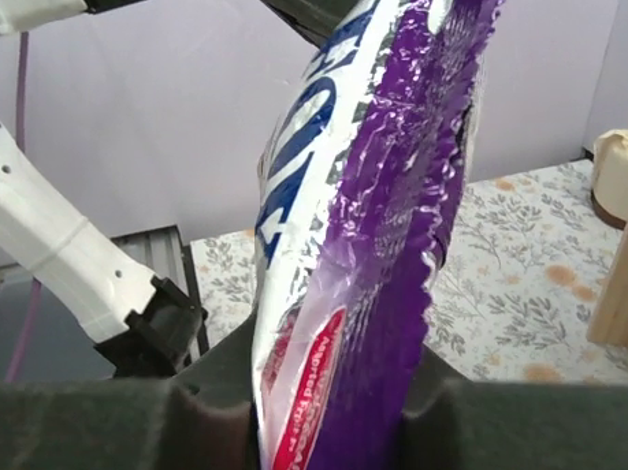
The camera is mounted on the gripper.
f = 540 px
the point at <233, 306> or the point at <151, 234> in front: point at <233, 306>
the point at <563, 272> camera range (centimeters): 70
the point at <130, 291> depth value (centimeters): 47
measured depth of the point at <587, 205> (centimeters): 83
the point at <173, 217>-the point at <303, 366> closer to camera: point at <303, 366>
